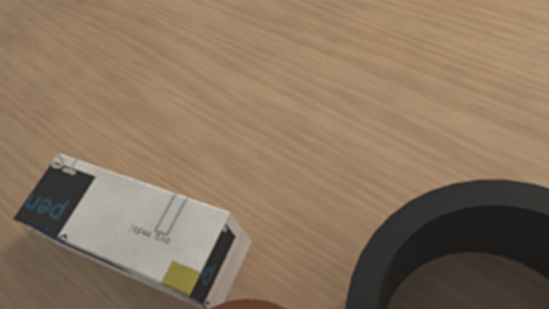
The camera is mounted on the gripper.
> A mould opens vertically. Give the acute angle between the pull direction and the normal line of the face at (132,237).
roughly 0 deg
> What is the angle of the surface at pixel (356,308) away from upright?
roughly 90 deg
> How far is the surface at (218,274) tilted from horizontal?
roughly 90 deg
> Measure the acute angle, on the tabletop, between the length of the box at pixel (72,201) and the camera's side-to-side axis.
roughly 24 deg
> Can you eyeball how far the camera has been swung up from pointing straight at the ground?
roughly 33 deg
